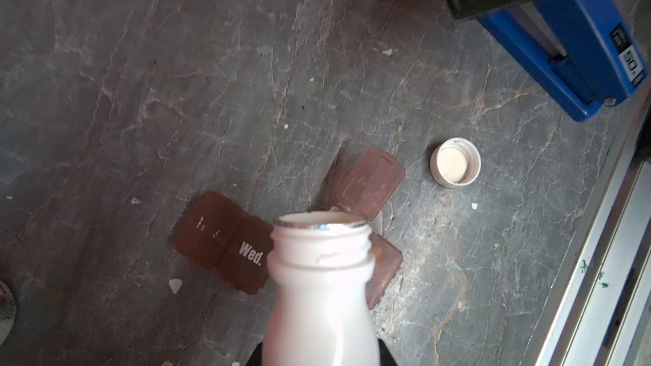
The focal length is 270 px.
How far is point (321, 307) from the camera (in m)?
0.064
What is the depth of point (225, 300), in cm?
17.8
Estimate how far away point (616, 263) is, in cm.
19.7
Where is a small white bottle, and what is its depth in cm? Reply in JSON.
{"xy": [319, 296], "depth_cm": 6.4}
